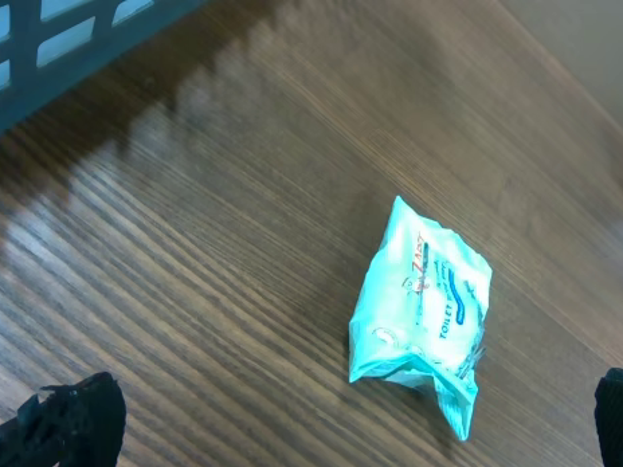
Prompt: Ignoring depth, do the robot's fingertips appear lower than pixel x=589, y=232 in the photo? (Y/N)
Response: Y

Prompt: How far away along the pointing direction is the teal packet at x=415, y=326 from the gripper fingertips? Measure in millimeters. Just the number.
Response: 101

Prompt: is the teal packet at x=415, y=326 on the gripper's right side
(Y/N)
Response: Y

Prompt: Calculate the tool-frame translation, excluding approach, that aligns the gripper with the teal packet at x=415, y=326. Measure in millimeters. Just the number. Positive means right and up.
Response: (22, -57)

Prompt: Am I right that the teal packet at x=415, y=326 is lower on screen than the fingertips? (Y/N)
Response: N

